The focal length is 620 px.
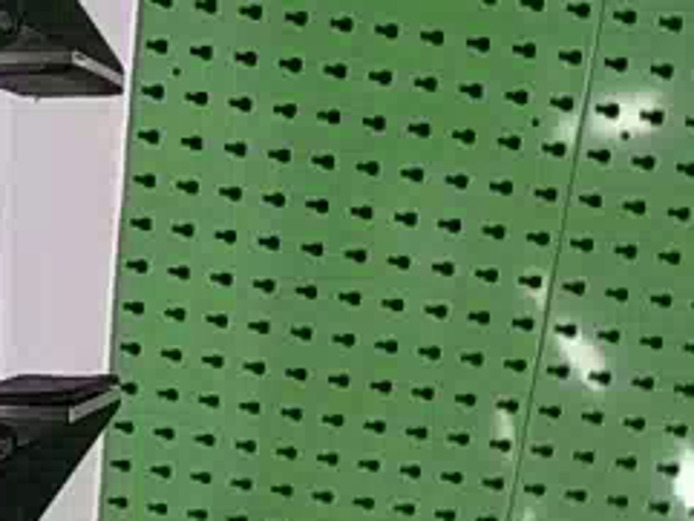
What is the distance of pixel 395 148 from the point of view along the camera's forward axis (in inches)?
26.95

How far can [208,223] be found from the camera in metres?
0.72

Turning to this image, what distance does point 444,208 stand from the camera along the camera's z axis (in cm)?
69.0

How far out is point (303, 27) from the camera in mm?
671

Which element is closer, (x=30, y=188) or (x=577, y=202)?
(x=30, y=188)

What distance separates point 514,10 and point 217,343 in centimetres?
50.2

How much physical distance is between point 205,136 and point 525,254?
382mm

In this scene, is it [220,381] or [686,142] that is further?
[220,381]

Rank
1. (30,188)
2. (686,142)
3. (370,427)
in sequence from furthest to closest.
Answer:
(370,427) → (686,142) → (30,188)

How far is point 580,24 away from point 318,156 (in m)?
0.32

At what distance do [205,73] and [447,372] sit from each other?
43.5 centimetres

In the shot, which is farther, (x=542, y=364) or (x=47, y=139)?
(x=542, y=364)

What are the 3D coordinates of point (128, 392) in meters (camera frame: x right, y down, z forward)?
(-0.259, 0.157, 0.765)

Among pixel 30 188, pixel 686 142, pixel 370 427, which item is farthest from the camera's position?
pixel 370 427

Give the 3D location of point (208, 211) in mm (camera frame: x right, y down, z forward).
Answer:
(-156, -56, 718)

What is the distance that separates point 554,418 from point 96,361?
0.54m

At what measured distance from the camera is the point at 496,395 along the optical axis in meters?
0.72

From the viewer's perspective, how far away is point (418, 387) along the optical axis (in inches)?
28.69

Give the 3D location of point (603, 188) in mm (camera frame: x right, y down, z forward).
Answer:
(284, -80, 668)

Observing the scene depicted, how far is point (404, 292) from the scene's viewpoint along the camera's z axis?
71.1cm

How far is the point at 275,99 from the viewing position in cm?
68.9

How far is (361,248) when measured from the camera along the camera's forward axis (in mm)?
707

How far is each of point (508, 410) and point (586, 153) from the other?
30.8cm
